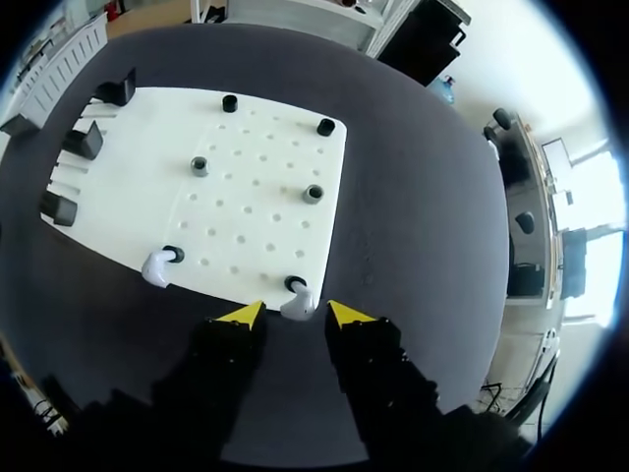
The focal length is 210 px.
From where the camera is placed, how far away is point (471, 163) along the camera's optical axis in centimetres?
23.1

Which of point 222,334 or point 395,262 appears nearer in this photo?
point 222,334

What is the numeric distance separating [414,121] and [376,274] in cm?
19.3

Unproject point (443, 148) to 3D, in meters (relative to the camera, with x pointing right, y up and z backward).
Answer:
(0.186, 0.106, -0.212)

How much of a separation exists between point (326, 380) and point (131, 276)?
0.167 m

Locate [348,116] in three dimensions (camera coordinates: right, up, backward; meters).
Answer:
(0.044, 0.109, -0.176)

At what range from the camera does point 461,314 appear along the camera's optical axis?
177mm

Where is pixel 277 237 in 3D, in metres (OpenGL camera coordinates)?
(-0.016, -0.005, -0.137)

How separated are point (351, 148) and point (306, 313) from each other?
13.9 centimetres

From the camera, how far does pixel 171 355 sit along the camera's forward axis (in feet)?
0.351

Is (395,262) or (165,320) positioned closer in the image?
(165,320)

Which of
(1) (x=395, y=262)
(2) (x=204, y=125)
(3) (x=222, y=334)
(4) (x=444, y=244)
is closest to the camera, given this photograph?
(3) (x=222, y=334)

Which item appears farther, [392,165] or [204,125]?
[392,165]

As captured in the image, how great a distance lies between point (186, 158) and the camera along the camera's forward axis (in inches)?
5.07

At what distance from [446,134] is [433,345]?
27.6cm

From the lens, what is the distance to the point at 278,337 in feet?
0.425

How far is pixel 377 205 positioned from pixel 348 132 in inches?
2.83

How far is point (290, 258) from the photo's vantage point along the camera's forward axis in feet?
0.448

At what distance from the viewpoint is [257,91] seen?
0.157 m

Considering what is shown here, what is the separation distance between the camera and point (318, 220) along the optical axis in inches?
5.73

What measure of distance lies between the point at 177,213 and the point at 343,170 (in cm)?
13.0

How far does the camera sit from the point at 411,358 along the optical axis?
0.499 ft

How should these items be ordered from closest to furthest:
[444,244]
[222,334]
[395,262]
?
[222,334] → [395,262] → [444,244]
